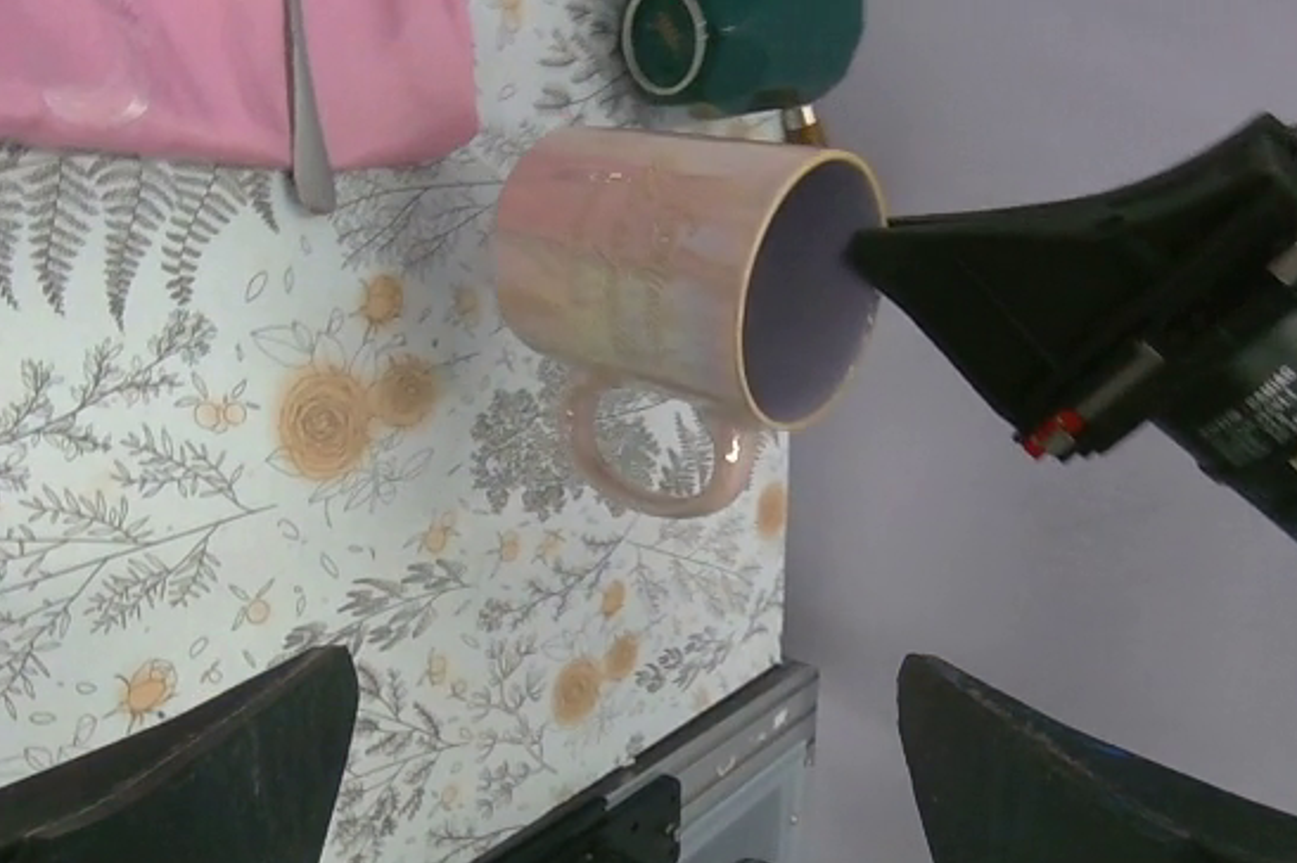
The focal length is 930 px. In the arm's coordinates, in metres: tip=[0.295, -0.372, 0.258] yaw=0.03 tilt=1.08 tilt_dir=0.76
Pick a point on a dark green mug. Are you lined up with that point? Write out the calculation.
Dark green mug: at (736, 50)
Where the gripper would land if lowered straight down: (11, 510)
Gap right in the picture ~ 0.287 m
Gap up in the picture ~ 0.175 m
Picture right, in the arm's axes = (cos(yaw), sin(yaw)) = (cos(0.03), sin(0.03)) = (1.000, 0.030)
Picture up, in the arm's axes = (-sin(yaw), cos(yaw)) = (-0.030, 1.000)
Move = gap right * picture right + gap up * picture up = 0.287 * (1.000, 0.030) + 0.175 * (-0.030, 1.000) = (0.282, 0.184) m
New position = tip + move = (0.295, -0.372) + (0.282, 0.184) = (0.577, -0.188) m
Distance to move = sqrt(0.282**2 + 0.184**2) = 0.337 m
Lined up (within 0.02 m)? 0.337 >= 0.02, so no
